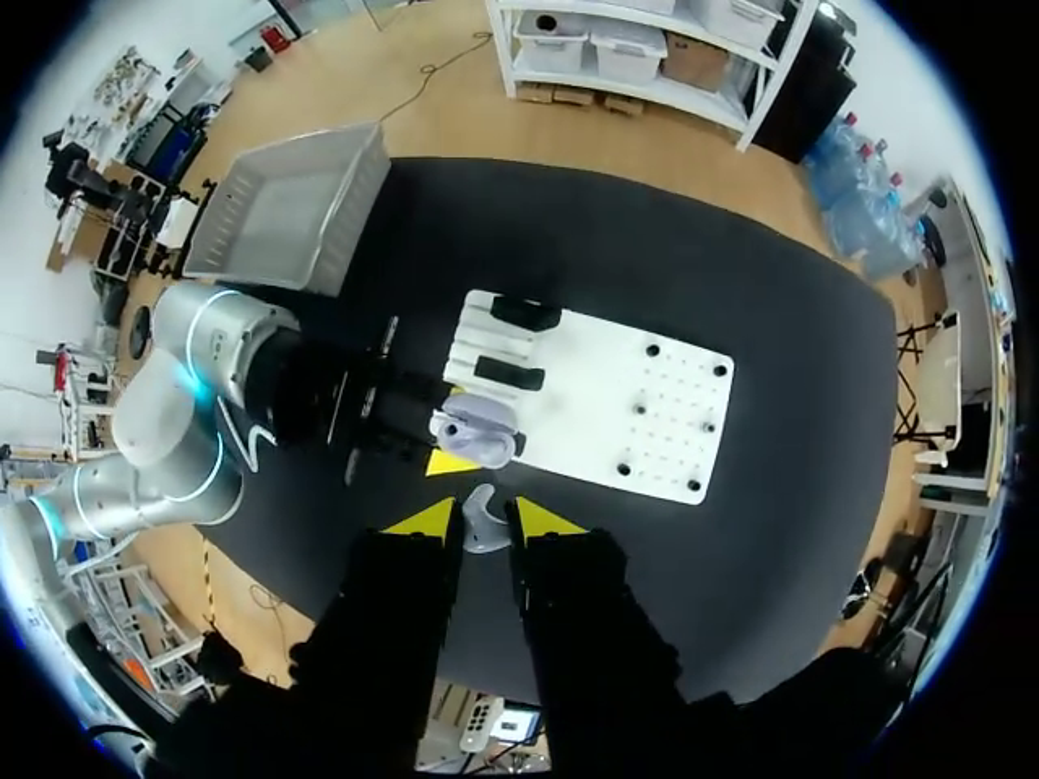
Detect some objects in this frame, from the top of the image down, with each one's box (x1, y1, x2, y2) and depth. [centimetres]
- grey plastic crate: [183, 123, 390, 297]; 42.5 cm
- white perforated board: [443, 291, 735, 505]; 31.8 cm

